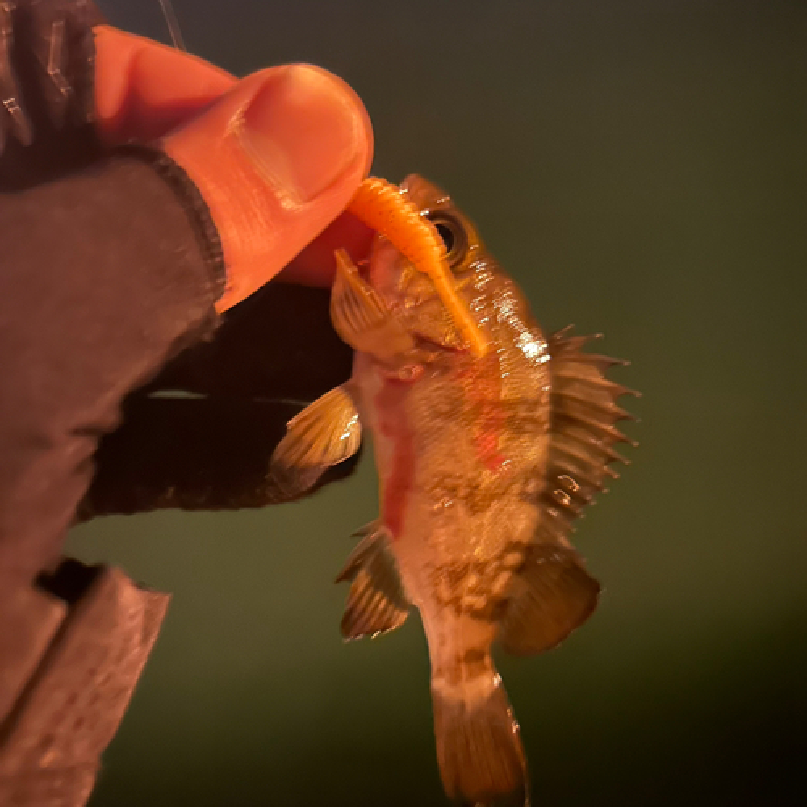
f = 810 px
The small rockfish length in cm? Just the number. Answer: 8.3
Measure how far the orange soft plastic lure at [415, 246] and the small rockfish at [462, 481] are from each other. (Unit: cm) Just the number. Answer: 3.1
